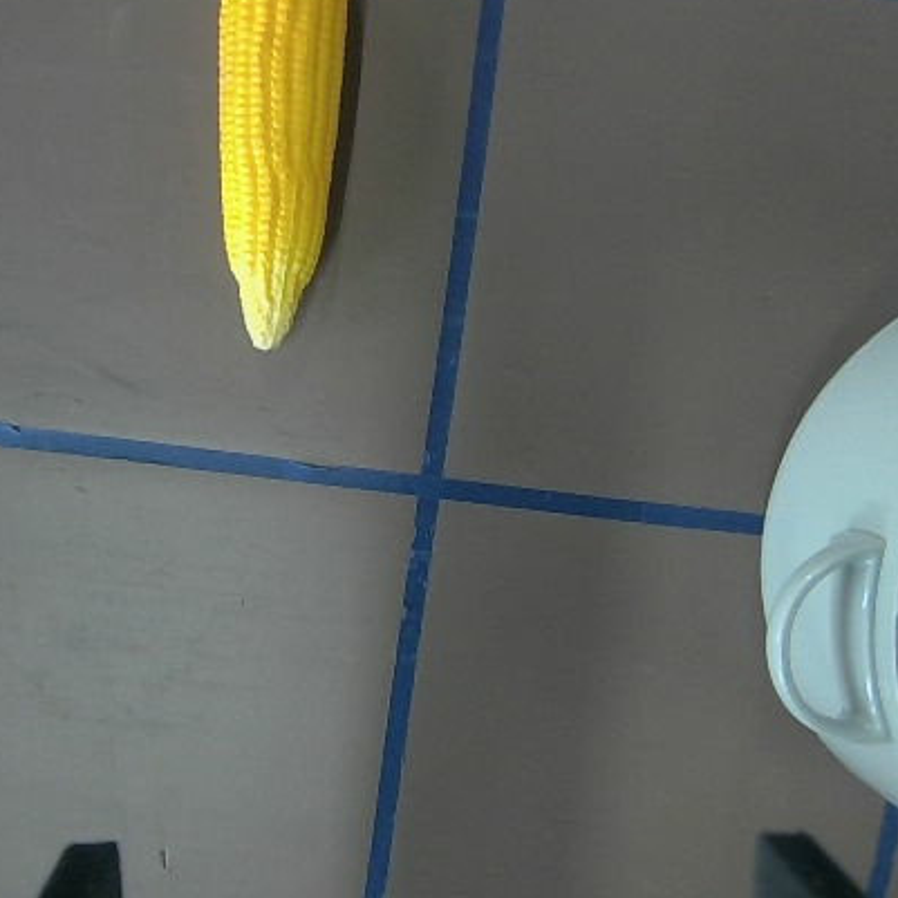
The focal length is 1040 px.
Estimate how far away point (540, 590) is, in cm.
47.7
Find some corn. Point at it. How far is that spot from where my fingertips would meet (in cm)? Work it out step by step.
Where the fingertips would meet: pixel (428, 861), depth: about 16.0 cm
Corn: pixel (281, 108), depth: about 40.7 cm
Forward = object depth - fingertip depth = 40.7 - 16.0 = 24.7 cm
Right of the fingertips: about -4.0 cm
Down from the fingertips: about -20.6 cm
Total distance = sqrt(forward^2 + right^2 + down^2) = sqrt(24.7^2 + (-4.0)^2 + (-20.6)^2) = 32.4 cm
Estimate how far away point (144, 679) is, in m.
0.484
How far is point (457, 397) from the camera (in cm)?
46.5
